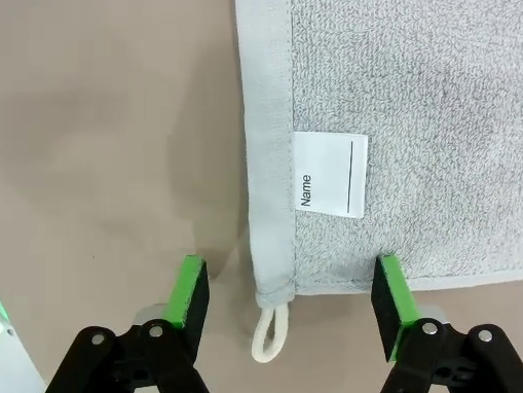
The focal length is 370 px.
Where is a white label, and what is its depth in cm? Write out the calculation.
Pixel: (328, 175)
Edge pixels: (293, 172), (365, 176)
Size in the image = √((365 - 293)² + (176 - 172)²) = 72 px
Real size ≈ 2.7 cm
Depth = focal length × real size / size in the image = 370 × 2.7 / 72 = 13.9 cm
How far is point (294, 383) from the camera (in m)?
0.185
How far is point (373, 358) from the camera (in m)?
0.176
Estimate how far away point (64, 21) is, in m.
0.119
